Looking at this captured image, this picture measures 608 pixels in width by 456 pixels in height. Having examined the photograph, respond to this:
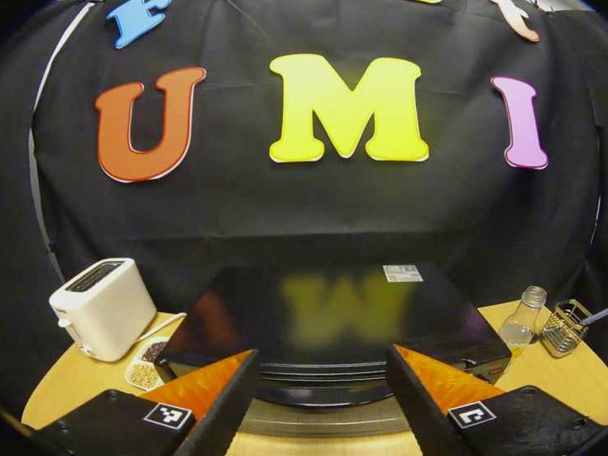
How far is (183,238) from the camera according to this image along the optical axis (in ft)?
1.93

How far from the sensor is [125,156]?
20.85 inches

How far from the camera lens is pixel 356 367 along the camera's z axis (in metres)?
0.17

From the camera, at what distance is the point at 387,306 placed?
10.25 inches

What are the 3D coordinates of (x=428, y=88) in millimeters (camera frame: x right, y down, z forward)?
(290, -392, 506)

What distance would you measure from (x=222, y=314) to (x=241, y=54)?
614 millimetres

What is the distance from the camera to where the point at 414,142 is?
538mm

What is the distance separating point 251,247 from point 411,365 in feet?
1.70

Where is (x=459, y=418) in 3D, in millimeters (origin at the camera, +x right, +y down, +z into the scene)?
(48, 69, 52)

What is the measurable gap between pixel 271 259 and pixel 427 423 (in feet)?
1.80

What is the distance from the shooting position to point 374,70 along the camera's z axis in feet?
1.66

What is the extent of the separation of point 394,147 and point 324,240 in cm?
28.5

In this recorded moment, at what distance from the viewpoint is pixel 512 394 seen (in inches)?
2.10

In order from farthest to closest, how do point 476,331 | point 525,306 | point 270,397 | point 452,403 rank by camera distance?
point 525,306
point 476,331
point 270,397
point 452,403

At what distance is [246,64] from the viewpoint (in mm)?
494

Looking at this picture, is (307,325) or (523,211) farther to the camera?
(523,211)

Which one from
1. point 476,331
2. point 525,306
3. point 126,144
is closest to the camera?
point 476,331

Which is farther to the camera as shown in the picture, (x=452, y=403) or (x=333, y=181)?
(x=333, y=181)

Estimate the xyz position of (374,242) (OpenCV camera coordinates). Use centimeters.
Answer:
(16.1, 3.8, 58.9)

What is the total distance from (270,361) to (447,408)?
0.15 m

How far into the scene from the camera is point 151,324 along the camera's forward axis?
0.48m

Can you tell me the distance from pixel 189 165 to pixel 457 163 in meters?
0.63

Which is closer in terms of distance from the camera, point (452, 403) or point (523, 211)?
point (452, 403)
